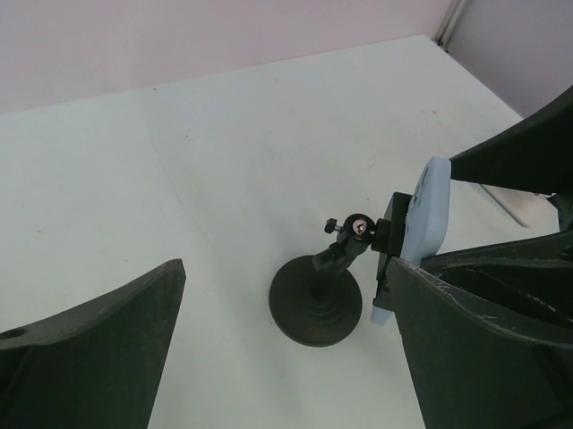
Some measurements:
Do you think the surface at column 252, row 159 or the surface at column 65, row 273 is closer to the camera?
The surface at column 65, row 273.

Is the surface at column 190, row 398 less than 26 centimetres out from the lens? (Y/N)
N.

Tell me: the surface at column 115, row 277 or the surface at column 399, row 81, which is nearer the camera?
The surface at column 115, row 277.

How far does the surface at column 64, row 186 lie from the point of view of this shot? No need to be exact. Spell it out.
Forty-eight centimetres.

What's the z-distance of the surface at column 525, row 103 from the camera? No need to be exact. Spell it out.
Seventy-four centimetres.

